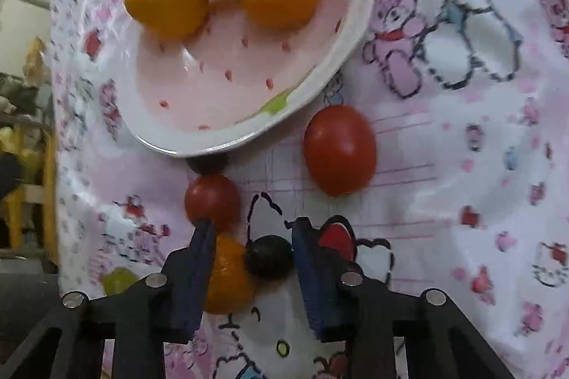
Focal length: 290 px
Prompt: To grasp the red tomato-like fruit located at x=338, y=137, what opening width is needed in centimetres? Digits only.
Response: 3.0

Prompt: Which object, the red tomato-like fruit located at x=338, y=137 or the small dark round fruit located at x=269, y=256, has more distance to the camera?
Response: small dark round fruit

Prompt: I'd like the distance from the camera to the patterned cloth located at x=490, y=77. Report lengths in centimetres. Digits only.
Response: 8.5

